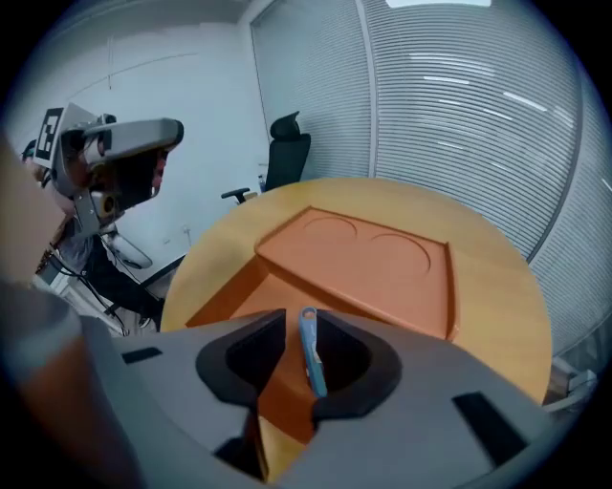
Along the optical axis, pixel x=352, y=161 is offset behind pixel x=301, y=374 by 76.0 centimetres.
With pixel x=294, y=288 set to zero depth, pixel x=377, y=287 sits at -7.1 centimetres.
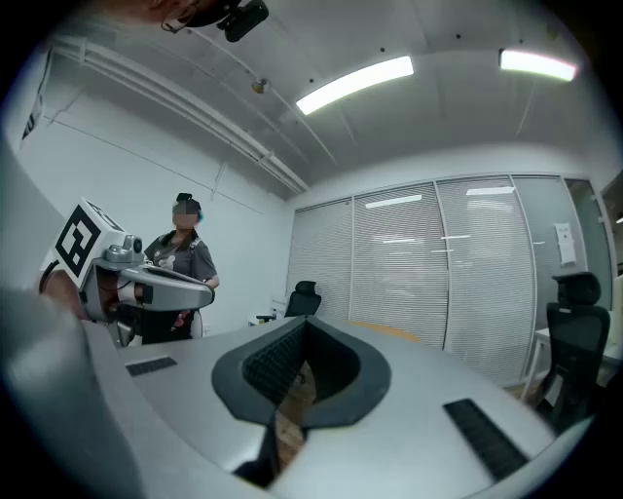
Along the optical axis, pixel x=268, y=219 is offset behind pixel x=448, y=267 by 126.0 centimetres.
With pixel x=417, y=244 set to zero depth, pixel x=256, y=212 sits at 83.5 centimetres.
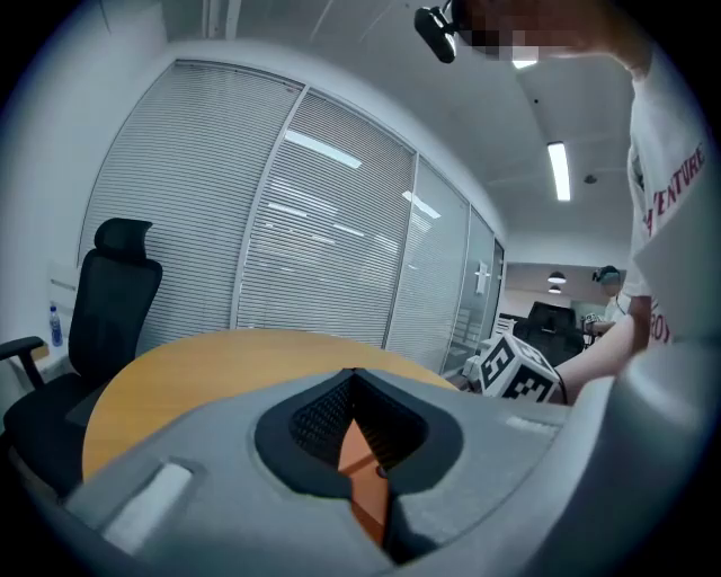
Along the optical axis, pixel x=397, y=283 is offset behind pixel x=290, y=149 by 54.0 centimetres.
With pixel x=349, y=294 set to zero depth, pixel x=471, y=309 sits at 105.7 centimetres.
